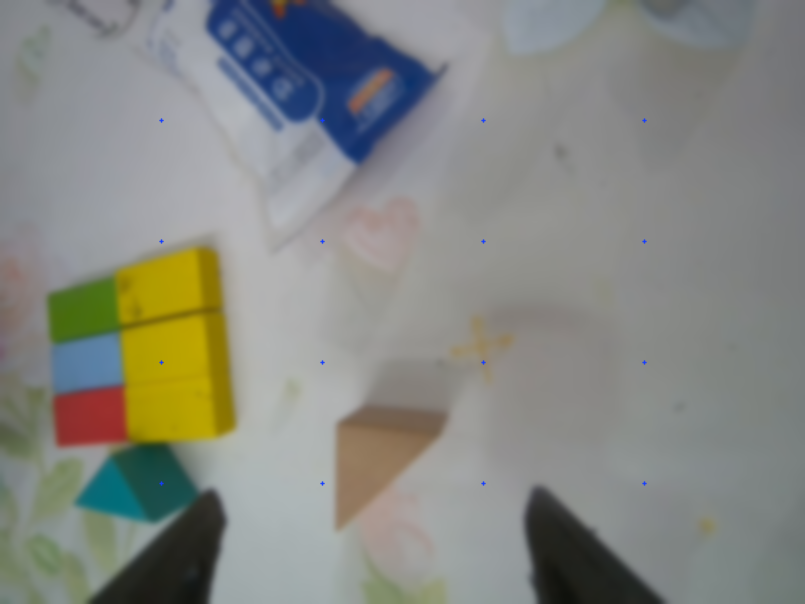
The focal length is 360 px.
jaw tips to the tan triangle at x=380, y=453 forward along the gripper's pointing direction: 3.6 cm
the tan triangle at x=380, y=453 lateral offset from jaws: 0.2 cm right
